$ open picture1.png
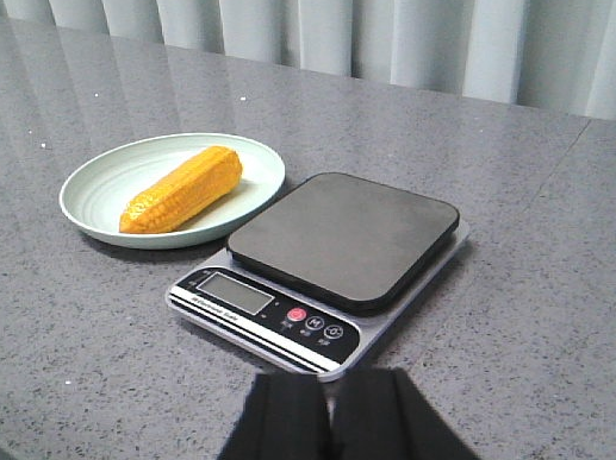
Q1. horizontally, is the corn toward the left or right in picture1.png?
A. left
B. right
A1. A. left

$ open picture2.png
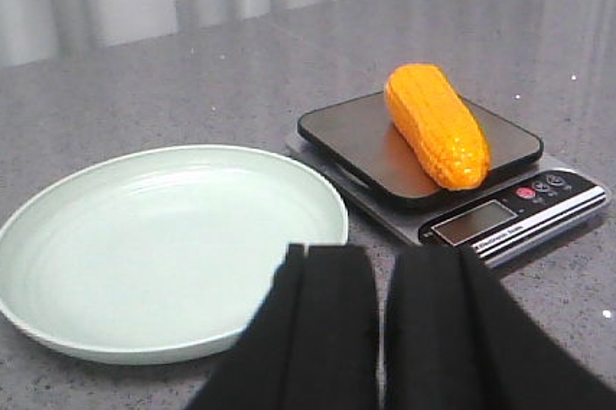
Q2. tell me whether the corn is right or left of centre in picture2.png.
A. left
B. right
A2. B. right

